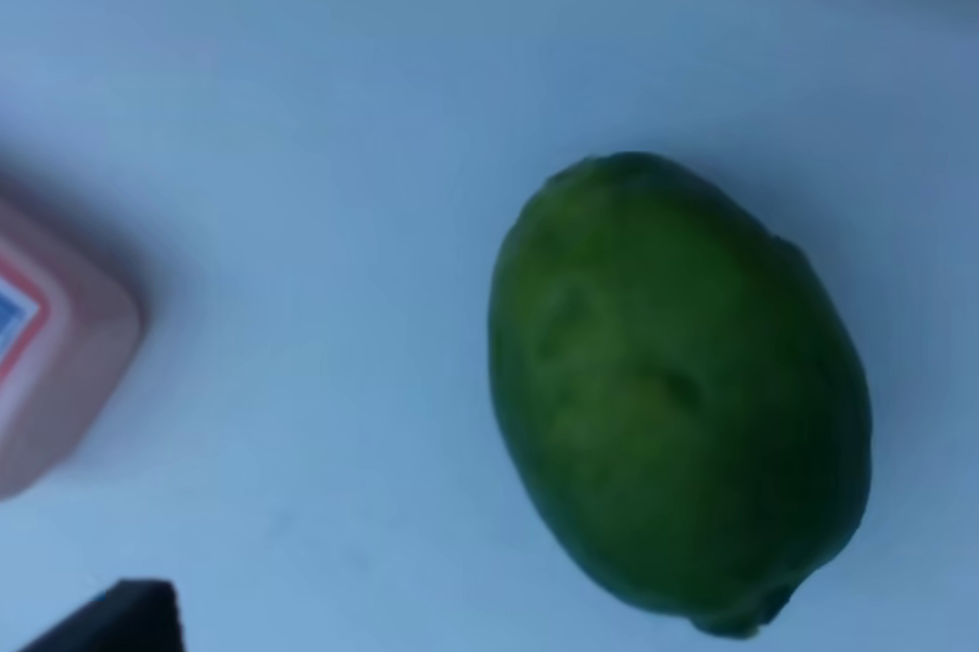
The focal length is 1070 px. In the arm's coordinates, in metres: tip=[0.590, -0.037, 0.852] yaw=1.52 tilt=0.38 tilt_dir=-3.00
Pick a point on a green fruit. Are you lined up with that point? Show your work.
Green fruit: at (682, 408)
Going straight down, the gripper lands at: (588, 526)
Gap right in the image ≈ 0.015 m
Gap up in the image ≈ 0.020 m
Image right, in the arm's axes = (cos(yaw), sin(yaw)) = (cos(1.52), sin(1.52)) = (0.051, 0.999)
Image up, in the arm's axes = (-sin(yaw), cos(yaw)) = (-0.999, 0.051)
Move = gap right × image right + gap up × image up = 0.015 × (0.051, 0.999) + 0.020 × (-0.999, 0.051) = (-0.019, 0.016) m
Target = tip + move = (0.590, -0.037) + (-0.019, 0.016) = (0.571, -0.021) m
Length of the move = √((-0.019)² + 0.016²) = 0.025 m
Lined up (within 0.02 m)? 0.025 ≥ 0.02, so no
